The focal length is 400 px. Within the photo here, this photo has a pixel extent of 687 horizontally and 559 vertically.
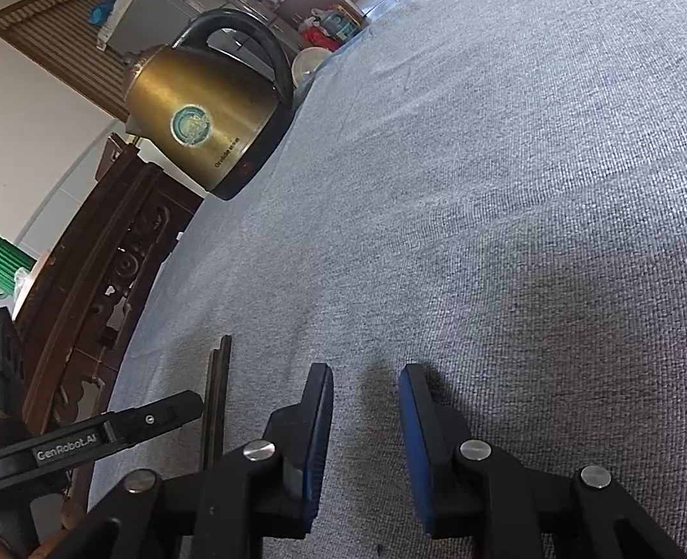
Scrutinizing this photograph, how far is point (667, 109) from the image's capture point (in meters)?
0.101

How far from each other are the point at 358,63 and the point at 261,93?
0.503ft

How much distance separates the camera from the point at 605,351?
9.4 cm

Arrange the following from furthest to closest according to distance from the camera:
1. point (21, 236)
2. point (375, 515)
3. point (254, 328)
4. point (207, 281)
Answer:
point (21, 236) > point (207, 281) > point (254, 328) > point (375, 515)

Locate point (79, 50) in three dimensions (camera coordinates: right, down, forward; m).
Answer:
(-2.048, -1.716, 2.146)

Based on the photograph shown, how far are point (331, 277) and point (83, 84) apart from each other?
2.943 metres

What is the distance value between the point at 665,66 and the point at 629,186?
0.224 feet

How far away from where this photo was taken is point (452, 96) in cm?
21.7

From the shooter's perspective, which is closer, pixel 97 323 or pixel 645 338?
pixel 645 338

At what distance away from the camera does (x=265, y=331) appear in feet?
0.824

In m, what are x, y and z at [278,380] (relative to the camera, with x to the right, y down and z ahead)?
(-0.035, 0.055, 0.208)

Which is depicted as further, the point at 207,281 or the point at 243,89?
the point at 243,89

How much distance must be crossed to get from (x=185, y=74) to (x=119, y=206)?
0.449 metres

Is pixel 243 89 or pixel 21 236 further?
pixel 21 236

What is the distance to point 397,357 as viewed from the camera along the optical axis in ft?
0.507

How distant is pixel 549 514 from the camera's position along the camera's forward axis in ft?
0.209

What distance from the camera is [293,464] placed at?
8.2 centimetres

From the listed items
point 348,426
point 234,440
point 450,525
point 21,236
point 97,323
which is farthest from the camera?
point 21,236

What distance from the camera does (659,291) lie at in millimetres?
87

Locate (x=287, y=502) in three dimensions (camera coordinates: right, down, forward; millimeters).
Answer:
(-12, 47, 73)

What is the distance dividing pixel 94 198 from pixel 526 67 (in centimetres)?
83.2

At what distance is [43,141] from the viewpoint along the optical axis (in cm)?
171.9

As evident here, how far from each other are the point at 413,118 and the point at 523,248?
0.141 metres
